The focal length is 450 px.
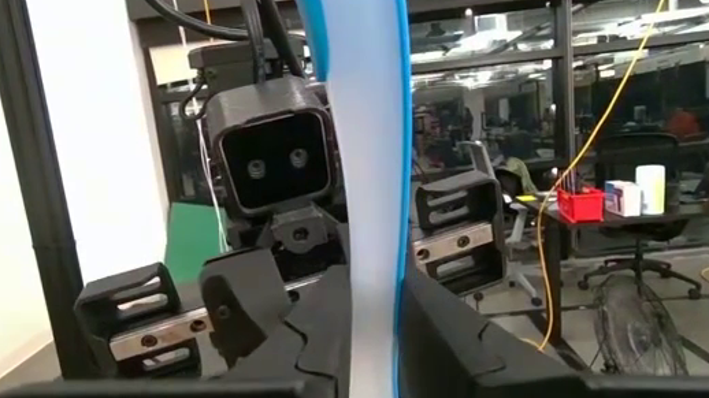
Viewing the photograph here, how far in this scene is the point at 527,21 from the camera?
3.478 metres

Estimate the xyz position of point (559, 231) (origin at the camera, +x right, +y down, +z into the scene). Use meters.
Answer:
(1.086, 0.176, 2.402)

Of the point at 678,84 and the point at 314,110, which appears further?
the point at 678,84

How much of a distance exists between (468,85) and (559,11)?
0.823 m

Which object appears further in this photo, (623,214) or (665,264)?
(665,264)

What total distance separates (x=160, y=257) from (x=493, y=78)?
9.898 feet

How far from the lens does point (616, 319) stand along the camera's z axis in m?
1.864

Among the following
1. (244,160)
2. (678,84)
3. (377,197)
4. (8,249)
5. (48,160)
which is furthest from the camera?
(678,84)

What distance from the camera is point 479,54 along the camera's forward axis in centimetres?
355.9

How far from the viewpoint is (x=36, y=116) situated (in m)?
0.492

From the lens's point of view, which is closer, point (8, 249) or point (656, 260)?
point (8, 249)

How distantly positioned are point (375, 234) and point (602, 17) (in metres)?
4.119

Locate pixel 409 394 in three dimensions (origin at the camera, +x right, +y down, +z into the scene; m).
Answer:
(0.011, 0.039, 0.089)

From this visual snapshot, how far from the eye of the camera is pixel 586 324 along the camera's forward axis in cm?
260.0

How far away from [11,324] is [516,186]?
133.85 inches

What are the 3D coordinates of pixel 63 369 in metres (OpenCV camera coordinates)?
(-0.361, 0.212, 0.527)

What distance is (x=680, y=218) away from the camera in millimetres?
2057

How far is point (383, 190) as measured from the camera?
0.093m

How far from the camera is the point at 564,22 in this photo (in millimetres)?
3401

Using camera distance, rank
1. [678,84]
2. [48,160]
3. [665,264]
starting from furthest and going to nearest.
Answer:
[678,84], [665,264], [48,160]

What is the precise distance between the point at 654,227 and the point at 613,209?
1.066m

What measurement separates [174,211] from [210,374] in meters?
3.553

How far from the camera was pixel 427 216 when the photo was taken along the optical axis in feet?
0.672
